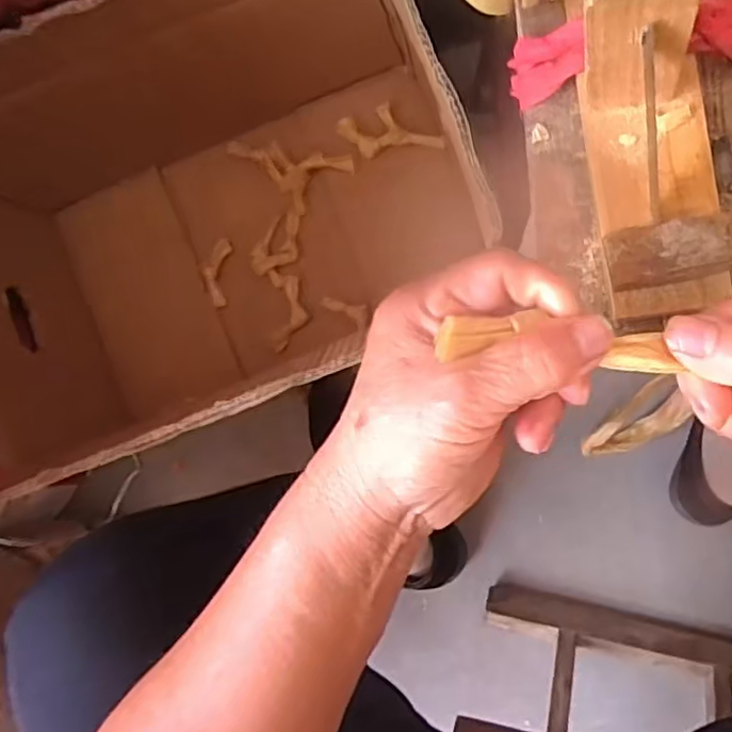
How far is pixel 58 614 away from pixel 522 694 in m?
0.516

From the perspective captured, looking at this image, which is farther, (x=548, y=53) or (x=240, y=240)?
(x=240, y=240)

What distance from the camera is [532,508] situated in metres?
0.690

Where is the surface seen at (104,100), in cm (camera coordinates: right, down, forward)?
(-23.8, -25.3, 69.8)

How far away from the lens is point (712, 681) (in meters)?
0.615

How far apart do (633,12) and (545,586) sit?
577mm

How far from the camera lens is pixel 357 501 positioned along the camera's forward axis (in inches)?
9.89

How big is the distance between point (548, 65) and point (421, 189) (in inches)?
13.87

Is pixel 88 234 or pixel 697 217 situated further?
pixel 88 234

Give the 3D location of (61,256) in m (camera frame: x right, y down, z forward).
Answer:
(-0.312, -0.119, 0.796)

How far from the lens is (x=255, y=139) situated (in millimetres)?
765

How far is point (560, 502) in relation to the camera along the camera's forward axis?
2.216 ft

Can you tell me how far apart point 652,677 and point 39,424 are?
64.6 centimetres

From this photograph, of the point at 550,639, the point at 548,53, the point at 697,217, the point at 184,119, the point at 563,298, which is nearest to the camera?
the point at 563,298

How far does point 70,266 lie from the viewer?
802mm

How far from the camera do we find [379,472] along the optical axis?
0.246 meters

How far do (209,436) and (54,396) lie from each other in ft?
0.524

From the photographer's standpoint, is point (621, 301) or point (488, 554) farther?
point (488, 554)

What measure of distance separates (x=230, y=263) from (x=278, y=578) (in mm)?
546

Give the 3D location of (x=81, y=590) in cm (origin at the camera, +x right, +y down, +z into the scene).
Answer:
(-12.5, 10.3, 34.7)

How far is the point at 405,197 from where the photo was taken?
703 mm

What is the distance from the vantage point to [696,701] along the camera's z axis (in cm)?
67.1

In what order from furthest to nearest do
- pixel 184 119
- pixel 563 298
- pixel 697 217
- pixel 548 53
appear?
pixel 184 119 → pixel 548 53 → pixel 697 217 → pixel 563 298
